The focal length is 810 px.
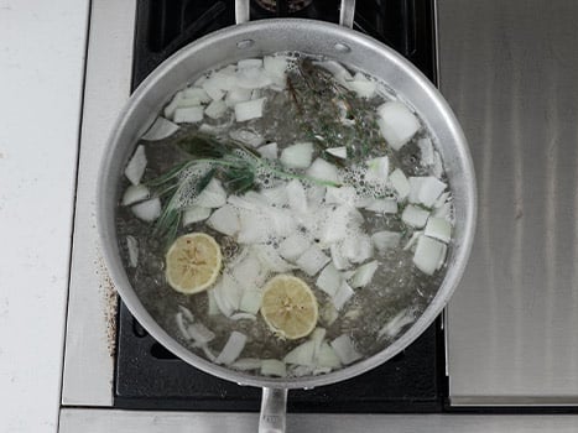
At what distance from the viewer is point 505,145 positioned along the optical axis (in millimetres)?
1184

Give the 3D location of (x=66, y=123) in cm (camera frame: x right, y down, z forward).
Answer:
(-33, -14, 121)

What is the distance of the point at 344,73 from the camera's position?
108cm

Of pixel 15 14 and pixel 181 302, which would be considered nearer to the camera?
pixel 181 302

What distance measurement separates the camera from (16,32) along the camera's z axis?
4.09 feet

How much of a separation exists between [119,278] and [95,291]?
0.22 meters

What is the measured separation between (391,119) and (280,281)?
0.26 meters

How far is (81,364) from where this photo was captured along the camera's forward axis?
111 cm

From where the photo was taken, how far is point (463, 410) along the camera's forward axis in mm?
1104

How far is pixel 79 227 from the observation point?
3.82ft

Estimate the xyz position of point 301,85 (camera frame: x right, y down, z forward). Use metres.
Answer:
(0.02, -0.17, 1.08)

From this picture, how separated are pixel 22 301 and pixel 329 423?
1.53ft

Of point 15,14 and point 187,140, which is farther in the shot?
point 15,14

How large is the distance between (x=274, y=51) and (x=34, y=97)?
394mm

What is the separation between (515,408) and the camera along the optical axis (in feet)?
3.64

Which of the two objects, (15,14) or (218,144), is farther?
(15,14)

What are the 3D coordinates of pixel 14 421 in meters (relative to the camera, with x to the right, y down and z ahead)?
(-0.38, 0.28, 1.12)

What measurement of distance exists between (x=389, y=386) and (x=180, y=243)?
339mm

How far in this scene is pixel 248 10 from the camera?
1039 millimetres

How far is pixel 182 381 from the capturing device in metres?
1.07

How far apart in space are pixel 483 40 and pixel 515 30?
55 mm
